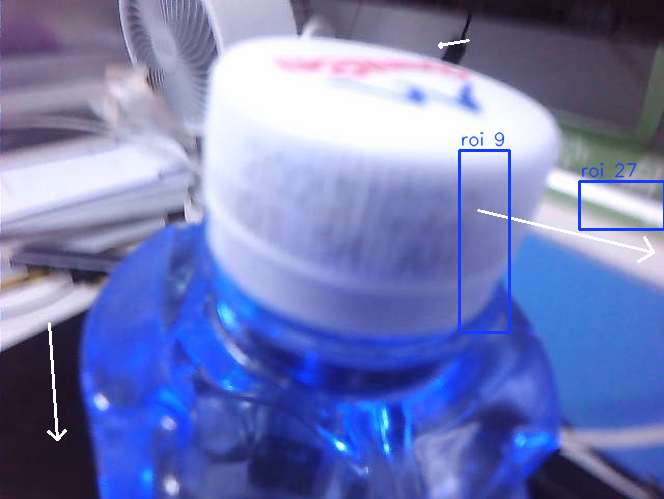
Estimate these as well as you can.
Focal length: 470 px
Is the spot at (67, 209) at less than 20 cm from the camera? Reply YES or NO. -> NO
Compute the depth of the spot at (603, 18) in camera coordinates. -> 29.7 cm
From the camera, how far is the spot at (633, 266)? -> 22.6 cm
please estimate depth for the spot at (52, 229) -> 43.1 cm
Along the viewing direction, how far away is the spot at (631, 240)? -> 23.6 cm
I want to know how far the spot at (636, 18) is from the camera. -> 28.0 cm
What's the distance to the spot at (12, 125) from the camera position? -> 55.2 cm
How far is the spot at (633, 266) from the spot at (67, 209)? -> 44.6 cm
